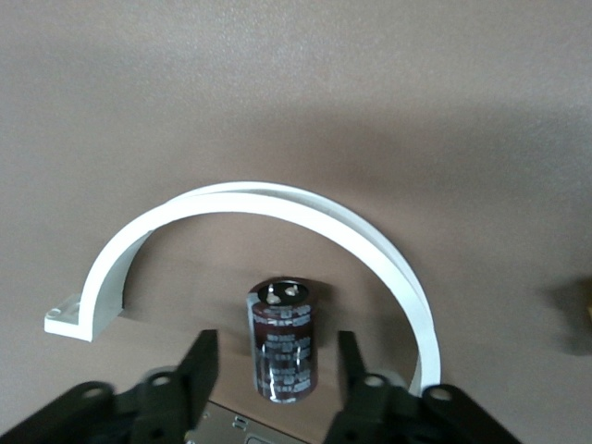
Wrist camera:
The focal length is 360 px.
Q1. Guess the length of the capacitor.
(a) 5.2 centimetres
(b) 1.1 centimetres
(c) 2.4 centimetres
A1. (a)

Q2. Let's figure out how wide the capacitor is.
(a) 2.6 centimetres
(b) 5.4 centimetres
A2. (a)

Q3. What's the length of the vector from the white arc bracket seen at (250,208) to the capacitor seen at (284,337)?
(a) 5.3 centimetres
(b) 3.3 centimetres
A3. (a)

